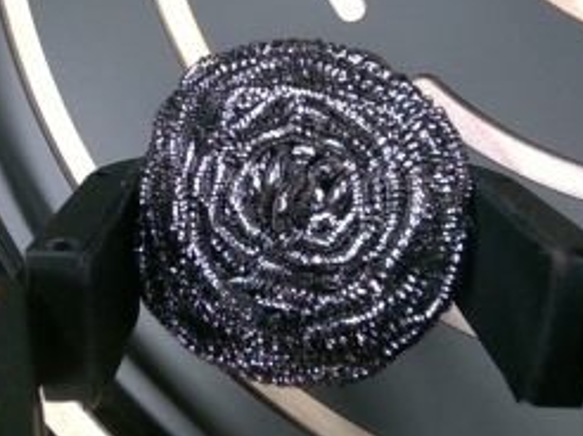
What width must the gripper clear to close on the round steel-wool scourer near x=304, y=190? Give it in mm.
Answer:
48 millimeters
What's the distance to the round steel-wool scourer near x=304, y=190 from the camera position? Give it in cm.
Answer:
7.0 centimeters
